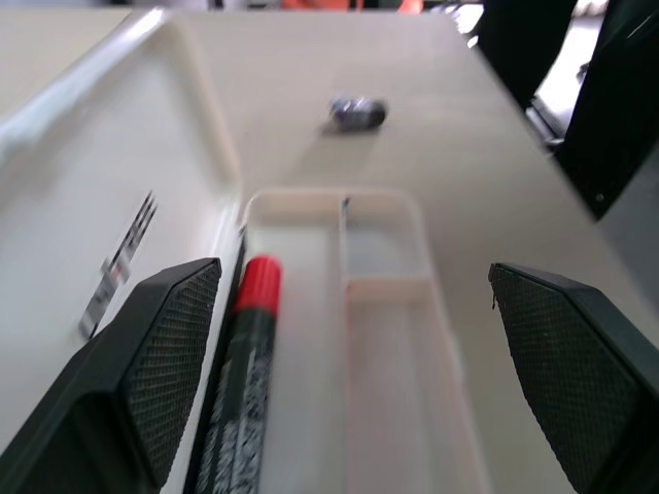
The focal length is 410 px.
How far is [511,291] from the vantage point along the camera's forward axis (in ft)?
0.305

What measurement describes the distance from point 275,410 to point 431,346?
66mm

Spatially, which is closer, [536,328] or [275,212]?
[536,328]

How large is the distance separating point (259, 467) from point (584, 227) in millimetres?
200

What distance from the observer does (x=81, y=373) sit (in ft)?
0.189

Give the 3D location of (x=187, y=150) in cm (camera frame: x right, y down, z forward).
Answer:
(-6.1, -4.2, 17.4)

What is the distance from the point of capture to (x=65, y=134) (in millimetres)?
103

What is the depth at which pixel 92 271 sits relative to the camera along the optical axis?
0.362ft

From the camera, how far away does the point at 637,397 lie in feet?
0.191

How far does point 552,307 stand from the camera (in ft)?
0.249

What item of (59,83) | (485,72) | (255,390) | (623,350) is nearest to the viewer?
(623,350)

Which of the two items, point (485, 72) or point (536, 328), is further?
point (485, 72)

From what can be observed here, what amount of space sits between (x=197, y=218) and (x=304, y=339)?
0.070m

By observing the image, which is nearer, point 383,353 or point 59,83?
point 59,83

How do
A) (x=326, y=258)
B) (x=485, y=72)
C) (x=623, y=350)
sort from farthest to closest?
1. (x=485, y=72)
2. (x=326, y=258)
3. (x=623, y=350)

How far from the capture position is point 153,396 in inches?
2.55

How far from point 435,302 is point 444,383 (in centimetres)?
3.5

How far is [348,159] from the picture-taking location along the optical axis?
26.3cm

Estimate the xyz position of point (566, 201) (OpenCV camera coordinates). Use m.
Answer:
(0.138, -0.028, 0.234)

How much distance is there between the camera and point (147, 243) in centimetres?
13.9

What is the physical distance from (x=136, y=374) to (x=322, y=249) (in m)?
0.148

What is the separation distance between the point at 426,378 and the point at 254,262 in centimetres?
8.7

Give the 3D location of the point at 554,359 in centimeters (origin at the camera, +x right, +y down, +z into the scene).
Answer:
(4.1, 2.0, 7.4)
